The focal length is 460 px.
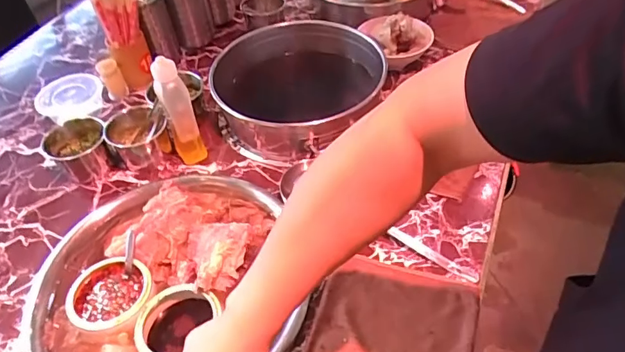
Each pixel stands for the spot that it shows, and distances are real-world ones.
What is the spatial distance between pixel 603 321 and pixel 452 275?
0.427m

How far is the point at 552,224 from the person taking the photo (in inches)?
69.45

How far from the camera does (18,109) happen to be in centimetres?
103.1

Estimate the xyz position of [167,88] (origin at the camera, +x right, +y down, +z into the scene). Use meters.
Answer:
(-0.246, -0.148, 0.775)

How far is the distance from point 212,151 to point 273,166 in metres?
0.141

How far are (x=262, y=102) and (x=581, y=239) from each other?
1.382 metres

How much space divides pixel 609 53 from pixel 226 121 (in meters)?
0.784

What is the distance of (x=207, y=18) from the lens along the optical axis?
112.8 centimetres

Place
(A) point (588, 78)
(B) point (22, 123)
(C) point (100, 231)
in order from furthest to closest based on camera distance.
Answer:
(B) point (22, 123) → (C) point (100, 231) → (A) point (588, 78)

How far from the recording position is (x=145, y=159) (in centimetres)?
88.5

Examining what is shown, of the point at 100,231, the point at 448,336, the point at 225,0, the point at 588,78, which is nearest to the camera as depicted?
the point at 588,78

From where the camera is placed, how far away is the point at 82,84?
0.975m

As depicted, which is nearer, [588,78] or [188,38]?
[588,78]

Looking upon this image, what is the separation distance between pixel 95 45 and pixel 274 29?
495 mm

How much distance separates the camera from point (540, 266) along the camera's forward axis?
5.876ft

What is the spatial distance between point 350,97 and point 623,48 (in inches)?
35.27

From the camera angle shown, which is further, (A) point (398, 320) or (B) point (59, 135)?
(B) point (59, 135)

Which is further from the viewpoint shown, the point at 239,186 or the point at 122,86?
the point at 122,86

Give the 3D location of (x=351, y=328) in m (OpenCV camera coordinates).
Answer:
(0.057, 0.221, 0.662)

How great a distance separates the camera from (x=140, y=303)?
70.9 cm

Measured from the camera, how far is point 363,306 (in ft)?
2.246

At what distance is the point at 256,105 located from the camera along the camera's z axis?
120.6cm

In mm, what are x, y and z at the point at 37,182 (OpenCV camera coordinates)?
(-533, 13, 886)
